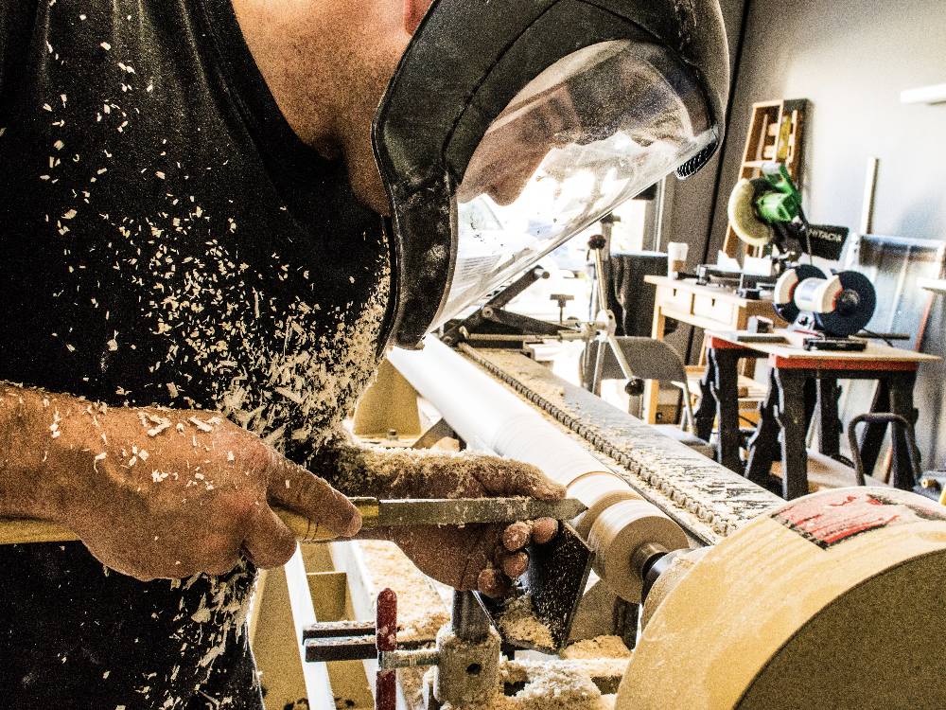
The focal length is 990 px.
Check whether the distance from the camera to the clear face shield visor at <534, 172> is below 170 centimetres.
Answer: yes
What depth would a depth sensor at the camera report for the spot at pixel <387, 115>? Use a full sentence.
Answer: The spot at pixel <387, 115> lies at roughly 60.1 centimetres from the camera.
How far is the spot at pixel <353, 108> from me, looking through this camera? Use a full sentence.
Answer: The range from the camera to the spot at pixel <353, 108> is 62.7 centimetres.
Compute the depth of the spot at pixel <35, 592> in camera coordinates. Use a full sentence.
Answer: The camera sees the spot at pixel <35, 592> at a depth of 65.1 centimetres.
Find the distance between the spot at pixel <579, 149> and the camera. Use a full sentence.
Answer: The distance from the camera to the spot at pixel <579, 149> is 70.8 centimetres.
